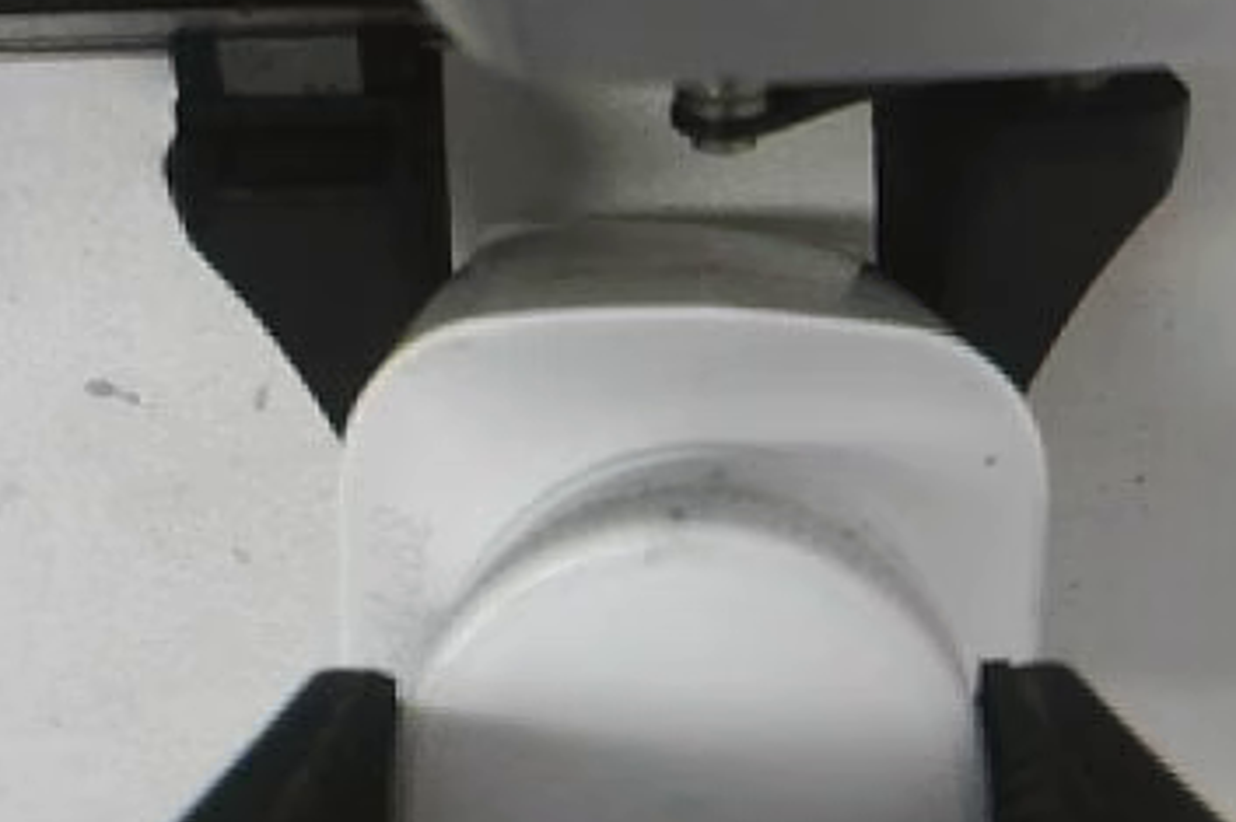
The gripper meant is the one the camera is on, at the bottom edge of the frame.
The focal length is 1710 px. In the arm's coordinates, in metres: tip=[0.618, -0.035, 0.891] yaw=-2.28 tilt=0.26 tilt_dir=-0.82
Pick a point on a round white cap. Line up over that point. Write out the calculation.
Round white cap: at (691, 813)
Where the gripper would land: (693, 798)
Error right in the image ~ -0.001 m
Error up in the image ~ 0.004 m
Image right, in the arm's axes = (cos(yaw), sin(yaw)) = (cos(-2.28), sin(-2.28)) = (-0.651, -0.759)
Image up, in the arm's axes = (-sin(yaw), cos(yaw)) = (0.759, -0.651)
Move = error right * image right + error up * image up = -0.001 * (-0.651, -0.759) + 0.004 * (0.759, -0.651) = (0.004, -0.002) m
New position = tip + move = (0.618, -0.035) + (0.004, -0.002) = (0.622, -0.037) m
Length of the move = sqrt(0.004**2 + (-0.002)**2) = 0.004 m
Lined up to begin with (within 0.02 m)? 0.004 < 0.02, so yes
